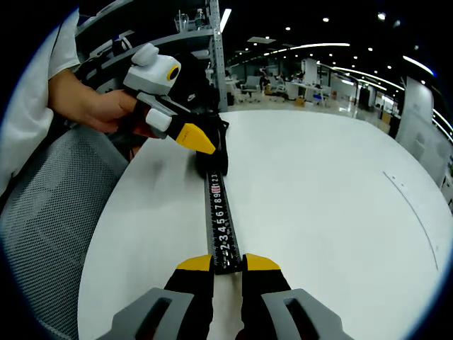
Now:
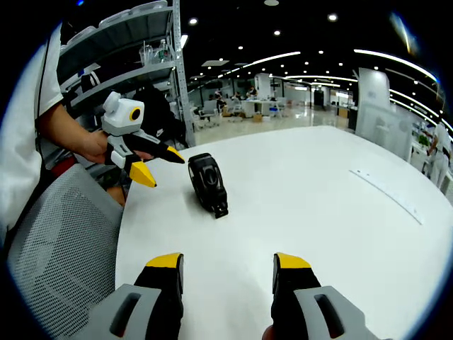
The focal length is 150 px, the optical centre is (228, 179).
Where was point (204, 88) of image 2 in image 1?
[248, 63]
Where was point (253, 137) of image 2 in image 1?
[286, 114]
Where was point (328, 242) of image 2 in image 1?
[333, 261]
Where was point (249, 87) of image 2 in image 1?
[295, 70]
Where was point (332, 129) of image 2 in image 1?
[372, 128]
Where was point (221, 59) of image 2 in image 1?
[267, 37]
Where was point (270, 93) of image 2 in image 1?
[315, 79]
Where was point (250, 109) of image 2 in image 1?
[294, 92]
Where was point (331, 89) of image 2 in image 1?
[377, 91]
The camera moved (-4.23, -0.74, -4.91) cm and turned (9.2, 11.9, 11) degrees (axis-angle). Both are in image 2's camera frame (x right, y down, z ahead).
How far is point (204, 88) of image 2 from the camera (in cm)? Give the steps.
In image 1: (248, 63)
Lens distortion: too large to triangulate
Depth ~ 504.2 cm
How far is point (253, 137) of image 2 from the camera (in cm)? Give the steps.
In image 1: (286, 114)
Lens distortion: too large to triangulate
Depth ~ 61.9 cm
